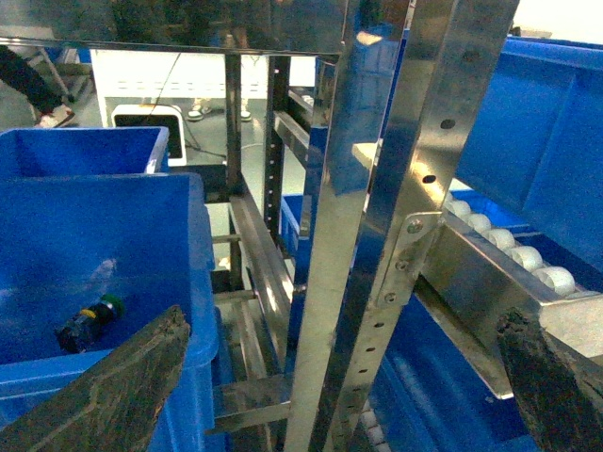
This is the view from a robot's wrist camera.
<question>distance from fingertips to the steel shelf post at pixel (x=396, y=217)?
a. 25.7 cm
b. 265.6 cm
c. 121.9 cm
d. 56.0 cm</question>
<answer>a.</answer>
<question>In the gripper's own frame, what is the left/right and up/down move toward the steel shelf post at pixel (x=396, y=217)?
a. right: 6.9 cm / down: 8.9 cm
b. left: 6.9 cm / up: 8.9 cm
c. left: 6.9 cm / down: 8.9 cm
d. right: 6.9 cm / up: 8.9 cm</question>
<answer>a.</answer>
